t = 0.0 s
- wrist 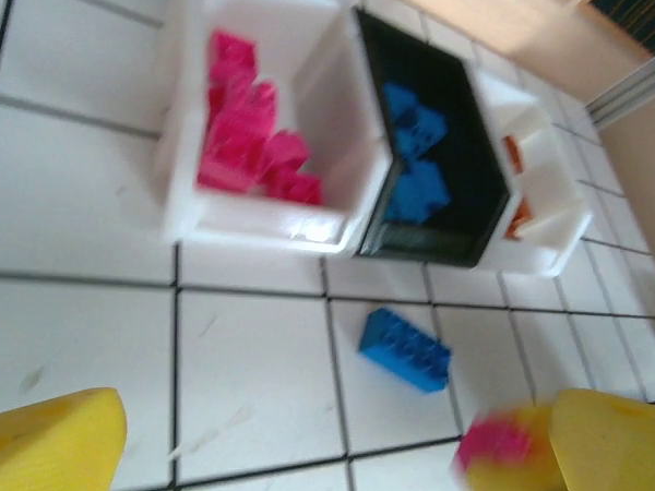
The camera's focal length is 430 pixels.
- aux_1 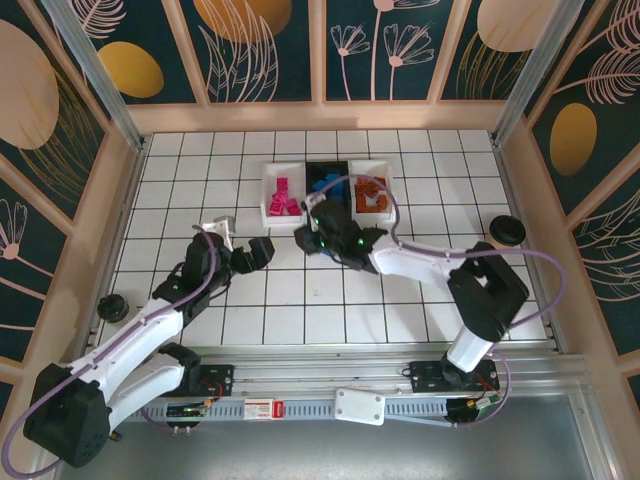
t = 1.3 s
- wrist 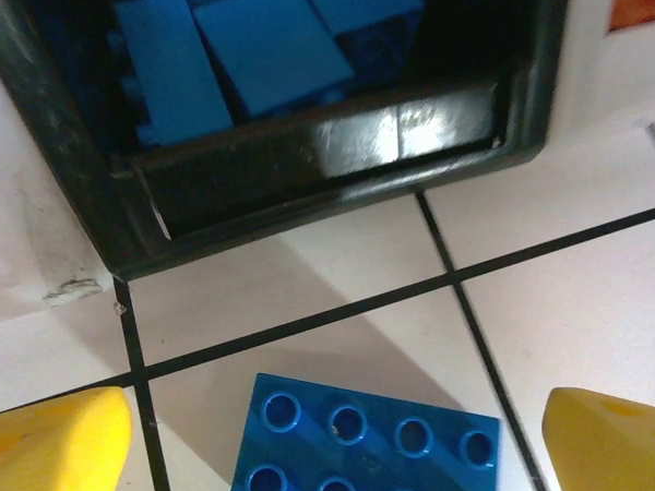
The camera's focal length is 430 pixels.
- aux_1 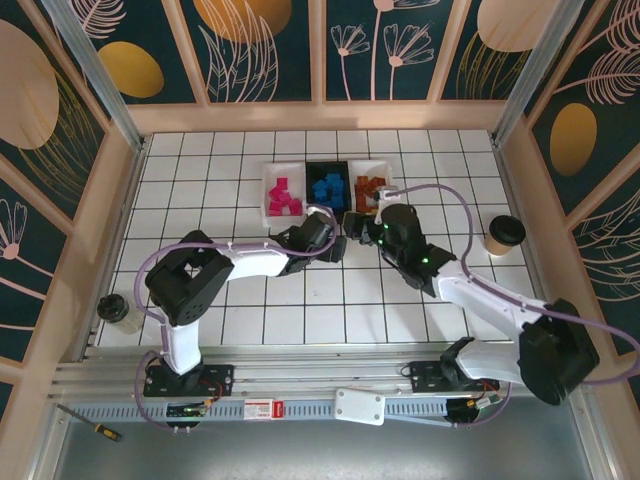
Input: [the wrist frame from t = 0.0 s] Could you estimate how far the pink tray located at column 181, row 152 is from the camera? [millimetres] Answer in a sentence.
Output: The depth of the pink tray located at column 181, row 152 is 206 mm.
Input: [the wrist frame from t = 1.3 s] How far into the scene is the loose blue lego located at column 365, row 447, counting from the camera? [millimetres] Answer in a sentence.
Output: The z-distance from the camera to the loose blue lego located at column 365, row 447 is 103 mm.
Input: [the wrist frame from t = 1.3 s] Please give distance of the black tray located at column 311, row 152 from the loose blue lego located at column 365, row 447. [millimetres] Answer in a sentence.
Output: In the real scene, the black tray located at column 311, row 152 and the loose blue lego located at column 365, row 447 are separated by 72 mm, point to point.
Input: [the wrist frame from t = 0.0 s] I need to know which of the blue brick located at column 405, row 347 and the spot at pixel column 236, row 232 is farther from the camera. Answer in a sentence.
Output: Seen from the camera, of the blue brick located at column 405, row 347 and the spot at pixel column 236, row 232 the further one is the blue brick located at column 405, row 347.
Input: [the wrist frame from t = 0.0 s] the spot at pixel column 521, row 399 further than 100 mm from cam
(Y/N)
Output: Y
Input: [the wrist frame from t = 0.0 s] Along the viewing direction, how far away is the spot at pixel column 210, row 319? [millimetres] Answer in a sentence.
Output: The spot at pixel column 210, row 319 has a depth from the camera of 244 mm.
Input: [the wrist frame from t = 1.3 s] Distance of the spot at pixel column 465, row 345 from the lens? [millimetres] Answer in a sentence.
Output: Looking through the camera, the spot at pixel column 465, row 345 is about 133 mm away.
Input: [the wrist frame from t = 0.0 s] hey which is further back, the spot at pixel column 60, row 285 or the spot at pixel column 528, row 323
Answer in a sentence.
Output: Out of the spot at pixel column 60, row 285 and the spot at pixel column 528, row 323, the one further from the camera is the spot at pixel column 528, row 323.
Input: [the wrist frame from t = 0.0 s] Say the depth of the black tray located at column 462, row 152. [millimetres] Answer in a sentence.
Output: From the lens, the black tray located at column 462, row 152 is about 370 mm away.
